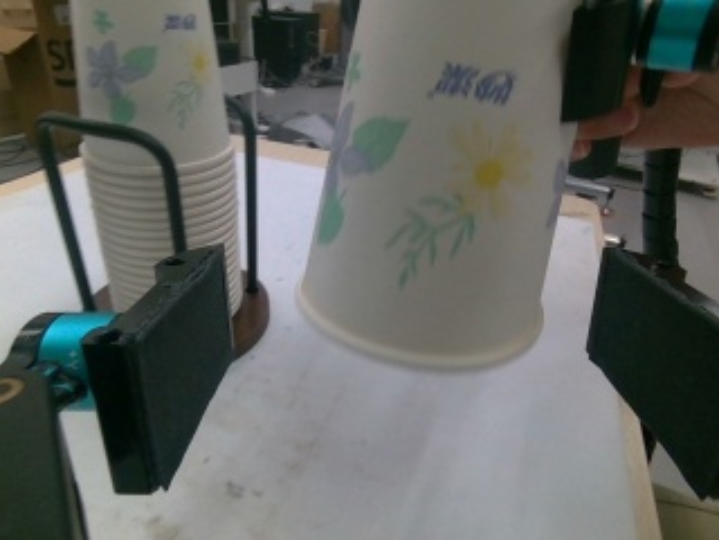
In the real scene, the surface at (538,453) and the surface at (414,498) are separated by 6.7 cm, point to point.
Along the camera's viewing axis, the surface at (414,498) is 20.8 cm out.
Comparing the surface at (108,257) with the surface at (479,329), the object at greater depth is the surface at (108,257).
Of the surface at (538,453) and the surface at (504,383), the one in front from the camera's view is the surface at (538,453).
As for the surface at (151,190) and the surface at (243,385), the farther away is the surface at (243,385).
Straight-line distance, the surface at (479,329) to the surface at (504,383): 18.3 cm.
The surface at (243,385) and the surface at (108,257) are 9.7 cm apart.
